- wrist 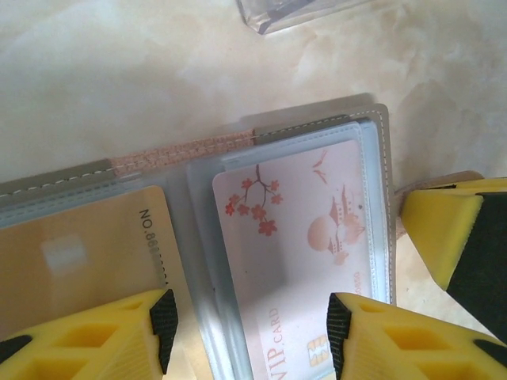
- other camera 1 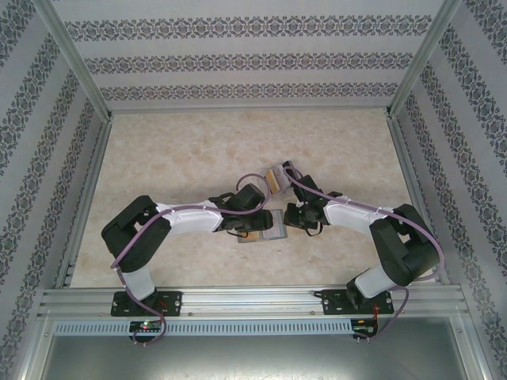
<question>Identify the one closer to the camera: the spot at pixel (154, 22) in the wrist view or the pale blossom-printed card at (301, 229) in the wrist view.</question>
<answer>spot at pixel (154, 22) in the wrist view</answer>
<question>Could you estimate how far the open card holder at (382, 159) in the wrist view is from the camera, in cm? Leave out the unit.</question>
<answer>12.4</answer>
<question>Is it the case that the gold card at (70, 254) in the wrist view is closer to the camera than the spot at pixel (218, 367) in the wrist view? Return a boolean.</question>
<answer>true</answer>
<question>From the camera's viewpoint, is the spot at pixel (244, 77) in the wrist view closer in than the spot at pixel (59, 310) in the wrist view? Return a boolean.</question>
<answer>false</answer>
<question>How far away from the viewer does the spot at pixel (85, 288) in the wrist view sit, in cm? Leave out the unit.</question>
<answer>8.0</answer>
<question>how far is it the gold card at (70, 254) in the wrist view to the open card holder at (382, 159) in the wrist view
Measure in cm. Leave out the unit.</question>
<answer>11.3</answer>
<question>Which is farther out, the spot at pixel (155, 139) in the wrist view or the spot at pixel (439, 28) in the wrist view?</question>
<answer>spot at pixel (439, 28) in the wrist view</answer>
